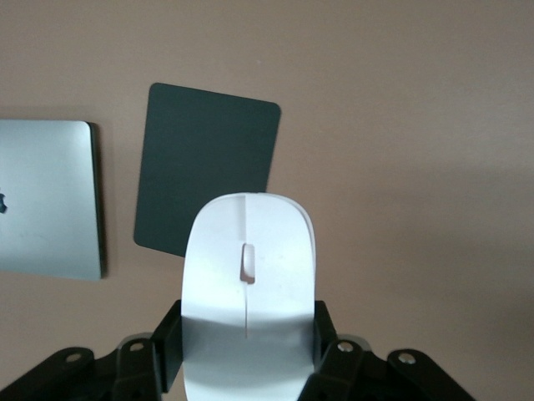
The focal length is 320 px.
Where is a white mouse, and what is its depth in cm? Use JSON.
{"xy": [249, 286], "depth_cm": 13.6}
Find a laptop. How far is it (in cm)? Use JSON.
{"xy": [51, 237], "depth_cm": 43.7}
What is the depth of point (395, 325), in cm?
38.7
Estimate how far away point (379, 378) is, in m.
0.105
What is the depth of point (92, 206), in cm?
41.7
